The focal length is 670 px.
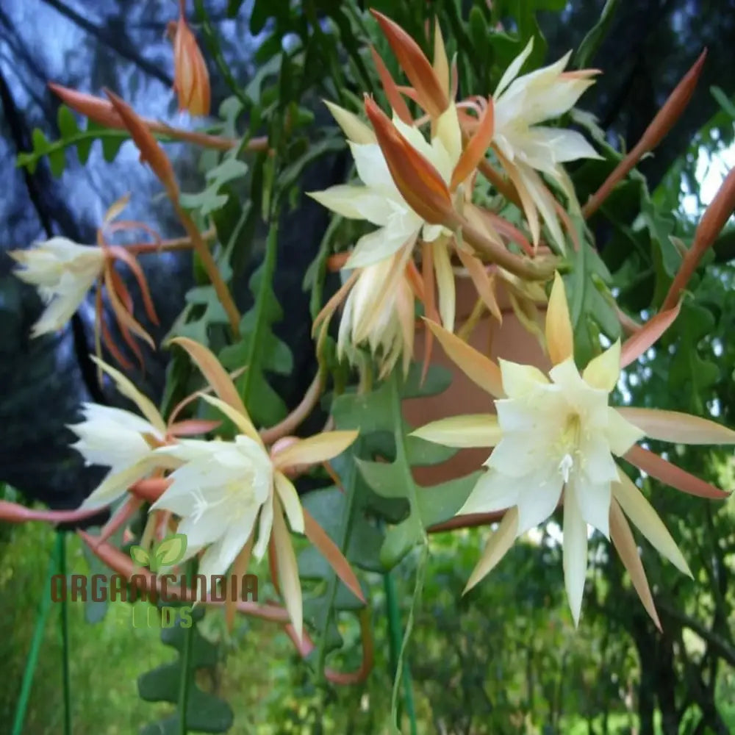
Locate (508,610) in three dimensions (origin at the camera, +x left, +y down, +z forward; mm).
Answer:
(-190, 326, 904)

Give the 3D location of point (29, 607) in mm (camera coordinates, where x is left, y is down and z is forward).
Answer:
(515, 365, 1024)

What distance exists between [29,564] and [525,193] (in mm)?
1005

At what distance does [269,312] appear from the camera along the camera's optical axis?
476 millimetres

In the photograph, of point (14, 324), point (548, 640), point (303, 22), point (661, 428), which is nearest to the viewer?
point (661, 428)

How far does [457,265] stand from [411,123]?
170mm

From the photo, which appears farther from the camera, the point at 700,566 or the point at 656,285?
the point at 700,566

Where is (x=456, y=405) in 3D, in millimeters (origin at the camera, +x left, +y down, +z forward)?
(-74, 31, 560)

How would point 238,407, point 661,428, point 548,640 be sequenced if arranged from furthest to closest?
point 548,640, point 238,407, point 661,428

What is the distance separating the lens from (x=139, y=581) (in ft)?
1.42

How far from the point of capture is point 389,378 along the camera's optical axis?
41 cm

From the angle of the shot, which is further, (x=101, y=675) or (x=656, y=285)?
(x=101, y=675)

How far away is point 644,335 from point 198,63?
1.70 feet

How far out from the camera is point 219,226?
0.52 meters

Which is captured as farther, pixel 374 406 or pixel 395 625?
pixel 395 625

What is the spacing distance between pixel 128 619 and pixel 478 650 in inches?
18.9

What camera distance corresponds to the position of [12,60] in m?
0.78

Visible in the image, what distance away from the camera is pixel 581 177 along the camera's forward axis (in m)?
0.49

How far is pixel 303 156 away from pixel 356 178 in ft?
0.33

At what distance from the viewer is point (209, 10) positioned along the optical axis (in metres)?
0.79

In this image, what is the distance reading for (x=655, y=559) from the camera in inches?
30.3

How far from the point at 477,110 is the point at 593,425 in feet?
0.73

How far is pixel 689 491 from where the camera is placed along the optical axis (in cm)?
27
